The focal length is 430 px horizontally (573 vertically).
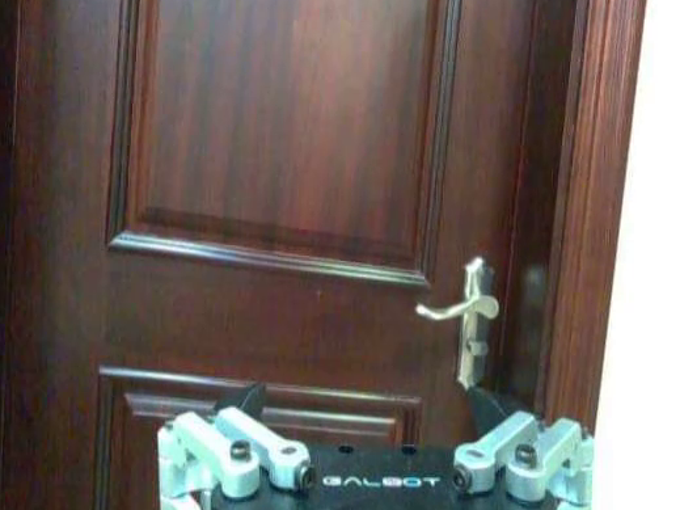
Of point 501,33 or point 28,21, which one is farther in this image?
point 501,33

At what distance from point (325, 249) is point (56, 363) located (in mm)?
361

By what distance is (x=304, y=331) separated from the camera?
58.8 cm

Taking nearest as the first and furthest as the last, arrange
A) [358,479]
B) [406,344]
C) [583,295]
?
[358,479], [583,295], [406,344]

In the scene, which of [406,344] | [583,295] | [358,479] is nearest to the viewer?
[358,479]

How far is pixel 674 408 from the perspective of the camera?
1.851 feet

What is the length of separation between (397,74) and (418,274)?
0.698ft

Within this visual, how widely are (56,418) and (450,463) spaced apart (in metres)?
0.586

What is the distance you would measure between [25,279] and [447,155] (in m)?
0.567

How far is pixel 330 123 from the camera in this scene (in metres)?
0.588

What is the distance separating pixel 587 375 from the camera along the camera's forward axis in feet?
1.724

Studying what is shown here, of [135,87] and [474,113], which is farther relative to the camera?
[474,113]

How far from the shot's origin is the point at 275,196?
1.905ft

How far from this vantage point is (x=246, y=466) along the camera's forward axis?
5.21 inches

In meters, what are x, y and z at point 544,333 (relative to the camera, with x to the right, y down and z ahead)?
(0.262, 0.075, 0.544)

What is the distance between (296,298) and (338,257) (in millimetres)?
71

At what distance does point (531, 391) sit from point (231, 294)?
407mm

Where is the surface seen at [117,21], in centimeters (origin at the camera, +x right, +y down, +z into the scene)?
(-28.1, -22.1, 54.5)

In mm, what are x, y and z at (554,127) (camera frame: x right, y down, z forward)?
(280, -124, 552)

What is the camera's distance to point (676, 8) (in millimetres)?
539

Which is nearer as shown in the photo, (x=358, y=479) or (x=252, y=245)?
(x=358, y=479)

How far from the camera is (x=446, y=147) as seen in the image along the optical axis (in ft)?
1.997

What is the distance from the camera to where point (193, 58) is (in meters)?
0.561
